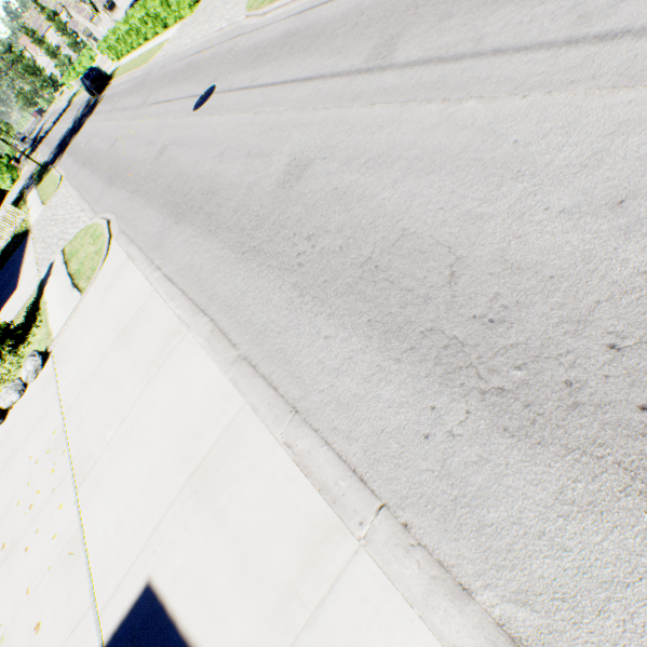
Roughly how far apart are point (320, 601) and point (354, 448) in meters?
1.23

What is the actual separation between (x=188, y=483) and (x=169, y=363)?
6.94 feet

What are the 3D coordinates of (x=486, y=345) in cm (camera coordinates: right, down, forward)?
(142, 19, 301)

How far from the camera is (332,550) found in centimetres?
298

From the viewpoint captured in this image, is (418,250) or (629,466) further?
(418,250)

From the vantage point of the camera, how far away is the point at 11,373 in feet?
34.2

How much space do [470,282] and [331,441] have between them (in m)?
2.07

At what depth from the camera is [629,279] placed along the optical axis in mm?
2635

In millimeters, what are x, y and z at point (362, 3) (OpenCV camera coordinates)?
(858, -7032, 7645)

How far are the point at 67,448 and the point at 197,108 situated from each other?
35.2 ft

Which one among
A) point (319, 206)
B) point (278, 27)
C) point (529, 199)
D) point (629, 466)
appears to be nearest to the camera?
point (629, 466)

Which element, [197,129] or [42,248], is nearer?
[197,129]

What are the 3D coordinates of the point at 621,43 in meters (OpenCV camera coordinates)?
(3.05, -2.86, 3.57)

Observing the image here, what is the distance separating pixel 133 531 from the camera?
445cm

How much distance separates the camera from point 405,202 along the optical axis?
429 centimetres

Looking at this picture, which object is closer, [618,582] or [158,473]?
[618,582]

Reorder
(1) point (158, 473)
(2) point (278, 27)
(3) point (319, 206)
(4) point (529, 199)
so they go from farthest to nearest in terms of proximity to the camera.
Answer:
1. (2) point (278, 27)
2. (3) point (319, 206)
3. (1) point (158, 473)
4. (4) point (529, 199)

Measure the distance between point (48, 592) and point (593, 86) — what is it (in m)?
9.30

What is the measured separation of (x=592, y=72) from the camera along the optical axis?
361cm

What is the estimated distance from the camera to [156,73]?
62.2 feet

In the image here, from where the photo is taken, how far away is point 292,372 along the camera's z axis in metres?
4.12

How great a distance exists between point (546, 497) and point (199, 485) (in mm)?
3560

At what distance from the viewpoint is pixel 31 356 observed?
29.4 ft
